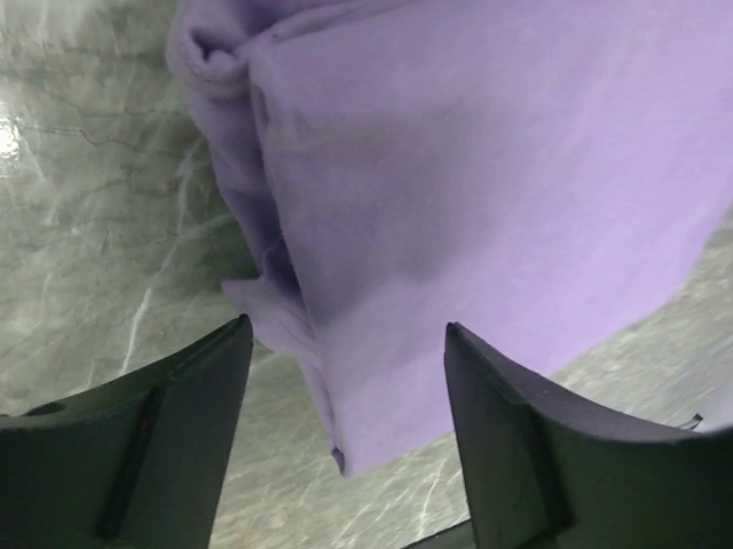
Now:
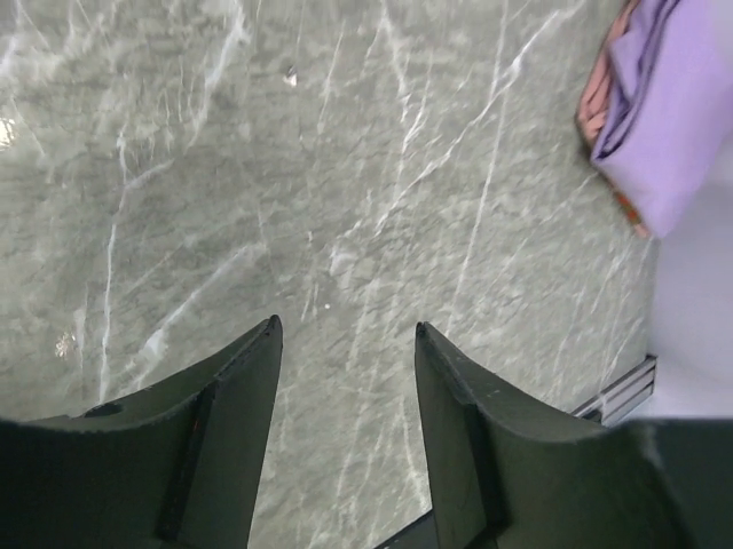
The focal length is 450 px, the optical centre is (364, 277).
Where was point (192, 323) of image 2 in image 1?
hidden
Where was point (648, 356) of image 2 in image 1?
[696, 417]
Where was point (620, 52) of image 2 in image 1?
out of view
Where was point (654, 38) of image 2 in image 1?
out of view
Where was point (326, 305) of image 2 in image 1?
hidden
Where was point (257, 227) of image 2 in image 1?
hidden
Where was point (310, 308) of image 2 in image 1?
hidden
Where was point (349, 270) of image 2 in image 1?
hidden
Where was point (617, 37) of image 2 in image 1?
out of view
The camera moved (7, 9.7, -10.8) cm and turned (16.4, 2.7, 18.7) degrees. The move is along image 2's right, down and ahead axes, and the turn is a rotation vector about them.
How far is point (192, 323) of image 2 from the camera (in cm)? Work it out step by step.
In image 1: hidden, so can't triangulate
Depth: about 28.1 cm
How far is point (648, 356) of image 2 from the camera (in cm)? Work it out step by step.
In image 1: (696, 417)
Lens distortion: small
Without the rotation = (696, 417) rotated by (-16.4, -2.7, -18.7) degrees = (746, 439)
Disparity in x = 746 - 648 = 98 px
Pixels from centre = 746 - 364 = 382 px
Depth = (focal length * move right - pixels from centre * move ahead) / disparity = (450 * 7 - 382 * (-10.8)) / 98 = (3150 - (-4125.6)) / 98 = 7275.6 / 98 = 74.2 cm
